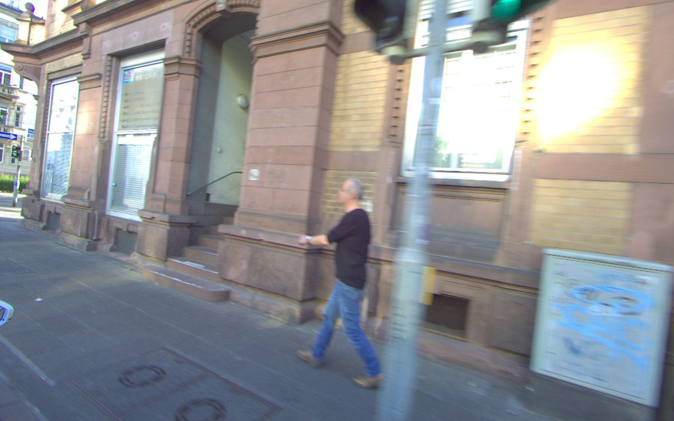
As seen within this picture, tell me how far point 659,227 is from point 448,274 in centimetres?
170

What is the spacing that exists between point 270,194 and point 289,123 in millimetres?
919

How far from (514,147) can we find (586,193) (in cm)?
82

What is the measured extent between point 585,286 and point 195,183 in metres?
5.67

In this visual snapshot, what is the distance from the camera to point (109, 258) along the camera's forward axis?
6716mm

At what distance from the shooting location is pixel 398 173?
4.05m

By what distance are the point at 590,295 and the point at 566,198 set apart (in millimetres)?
889

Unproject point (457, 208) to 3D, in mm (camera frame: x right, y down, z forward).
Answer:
(1270, -116, 3691)

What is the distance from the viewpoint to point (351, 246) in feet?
9.65

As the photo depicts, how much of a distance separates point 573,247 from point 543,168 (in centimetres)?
73

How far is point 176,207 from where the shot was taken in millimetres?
5771

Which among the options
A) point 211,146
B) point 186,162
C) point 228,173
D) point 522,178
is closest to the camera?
point 522,178

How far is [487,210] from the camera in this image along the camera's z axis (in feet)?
11.8

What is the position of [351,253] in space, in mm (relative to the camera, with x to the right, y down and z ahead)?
(110, 279, 2965)

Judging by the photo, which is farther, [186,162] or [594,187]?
[186,162]

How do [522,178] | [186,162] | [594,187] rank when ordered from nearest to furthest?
[594,187] → [522,178] → [186,162]

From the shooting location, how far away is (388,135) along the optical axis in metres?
4.06

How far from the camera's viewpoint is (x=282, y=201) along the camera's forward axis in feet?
14.7

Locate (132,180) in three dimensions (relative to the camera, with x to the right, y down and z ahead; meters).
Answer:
(-4.09, -0.75, 6.90)

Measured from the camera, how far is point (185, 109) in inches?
227

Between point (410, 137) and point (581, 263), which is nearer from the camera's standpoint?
point (581, 263)

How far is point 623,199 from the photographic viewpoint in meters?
2.92
